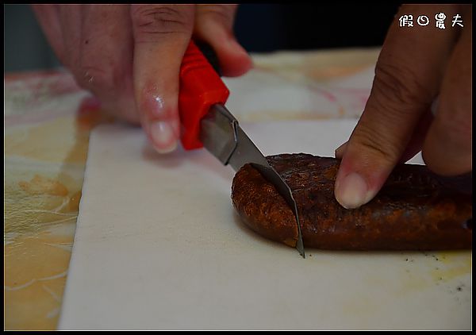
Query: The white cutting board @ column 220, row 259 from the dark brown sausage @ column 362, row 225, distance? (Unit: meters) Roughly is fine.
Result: about 0.05 metres
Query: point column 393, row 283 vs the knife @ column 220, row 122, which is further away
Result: the knife @ column 220, row 122
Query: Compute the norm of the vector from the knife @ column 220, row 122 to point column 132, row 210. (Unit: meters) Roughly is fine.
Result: about 0.05 metres
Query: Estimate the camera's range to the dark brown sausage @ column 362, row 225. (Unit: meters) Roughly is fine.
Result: about 0.31 metres
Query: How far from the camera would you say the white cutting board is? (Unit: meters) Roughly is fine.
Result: about 0.31 metres
